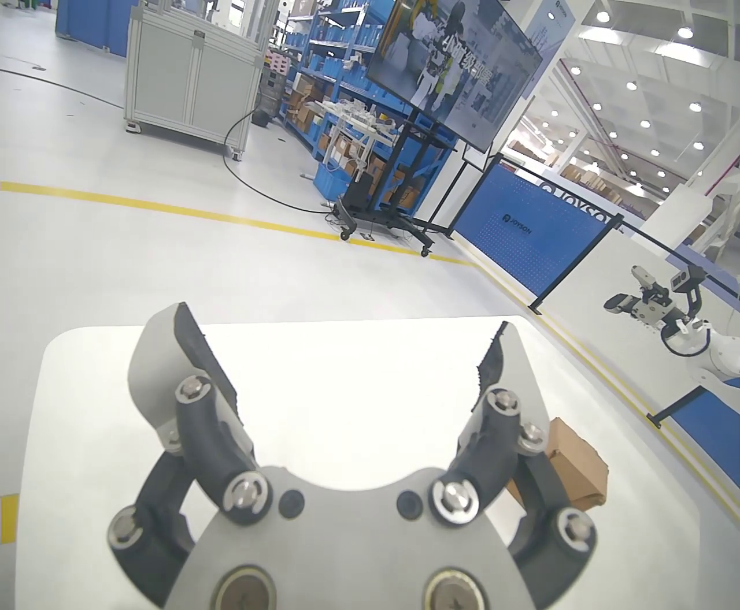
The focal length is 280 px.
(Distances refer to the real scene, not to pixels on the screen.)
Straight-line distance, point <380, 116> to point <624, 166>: 13.8 feet.
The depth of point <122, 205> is 4.5 feet.
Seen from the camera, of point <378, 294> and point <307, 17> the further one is point <307, 17>.
